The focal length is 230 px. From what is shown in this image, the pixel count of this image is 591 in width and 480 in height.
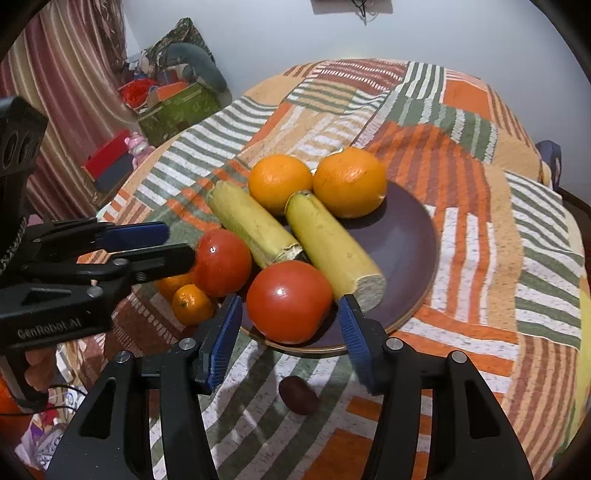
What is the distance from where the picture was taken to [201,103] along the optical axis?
4.146ft

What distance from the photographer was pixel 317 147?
270 millimetres

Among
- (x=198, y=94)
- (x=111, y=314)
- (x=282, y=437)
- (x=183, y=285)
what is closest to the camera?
(x=111, y=314)

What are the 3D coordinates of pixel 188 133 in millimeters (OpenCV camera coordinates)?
(-180, -199, 347)

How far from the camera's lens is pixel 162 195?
31.9 cm

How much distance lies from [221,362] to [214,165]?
323mm

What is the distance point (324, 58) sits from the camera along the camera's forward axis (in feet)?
3.128

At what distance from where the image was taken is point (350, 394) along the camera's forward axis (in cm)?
11.4

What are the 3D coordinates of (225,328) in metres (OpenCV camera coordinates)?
(-0.026, 0.035, 0.088)

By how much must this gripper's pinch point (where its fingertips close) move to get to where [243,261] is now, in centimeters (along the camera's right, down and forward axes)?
(-3.2, -2.5, 2.4)

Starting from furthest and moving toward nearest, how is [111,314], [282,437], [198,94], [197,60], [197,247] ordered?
[198,94] → [197,60] → [197,247] → [282,437] → [111,314]

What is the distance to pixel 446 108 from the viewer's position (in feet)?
0.936

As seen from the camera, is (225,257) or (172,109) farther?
(172,109)

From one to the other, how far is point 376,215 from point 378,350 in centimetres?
14.9

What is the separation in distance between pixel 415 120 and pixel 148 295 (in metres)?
0.441

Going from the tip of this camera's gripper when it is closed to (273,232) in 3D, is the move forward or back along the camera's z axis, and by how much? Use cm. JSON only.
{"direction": "forward", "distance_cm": 3.8}

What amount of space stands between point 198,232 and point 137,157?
32.55 inches

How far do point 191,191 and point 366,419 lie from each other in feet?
0.972

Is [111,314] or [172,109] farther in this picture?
[172,109]

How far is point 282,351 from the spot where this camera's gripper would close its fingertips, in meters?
0.039

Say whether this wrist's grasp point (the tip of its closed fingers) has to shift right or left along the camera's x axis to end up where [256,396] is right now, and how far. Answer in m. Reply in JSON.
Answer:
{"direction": "left", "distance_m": 0.022}

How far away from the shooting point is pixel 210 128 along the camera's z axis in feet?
1.177

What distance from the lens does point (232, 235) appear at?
159 mm

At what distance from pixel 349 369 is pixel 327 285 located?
0.186 ft

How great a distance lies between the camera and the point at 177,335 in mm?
166

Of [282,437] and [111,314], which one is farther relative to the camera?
[282,437]

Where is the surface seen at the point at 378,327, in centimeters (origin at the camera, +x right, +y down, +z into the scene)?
(3.8, 3.5, 8.7)
